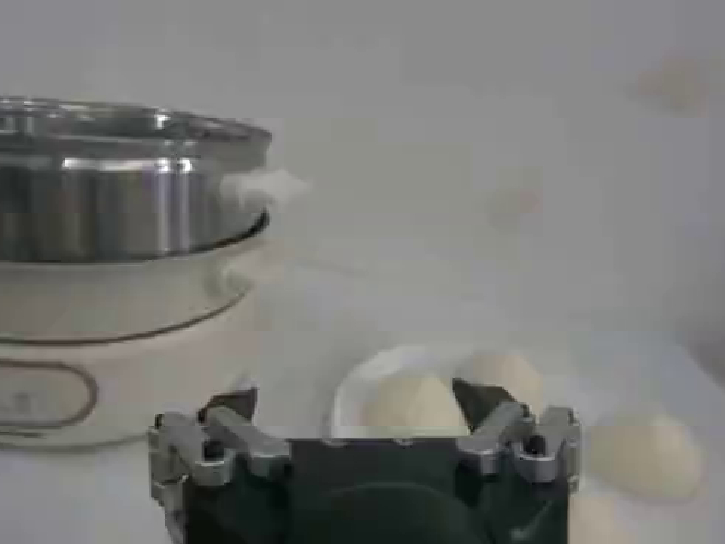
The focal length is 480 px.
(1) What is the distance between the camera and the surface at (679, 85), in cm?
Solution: 59.3
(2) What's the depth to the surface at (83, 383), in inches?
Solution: 12.1
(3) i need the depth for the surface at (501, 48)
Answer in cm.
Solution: 61.1
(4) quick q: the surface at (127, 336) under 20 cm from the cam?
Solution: No
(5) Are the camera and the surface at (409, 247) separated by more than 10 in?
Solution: Yes
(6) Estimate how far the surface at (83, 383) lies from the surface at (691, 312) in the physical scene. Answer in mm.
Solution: 747
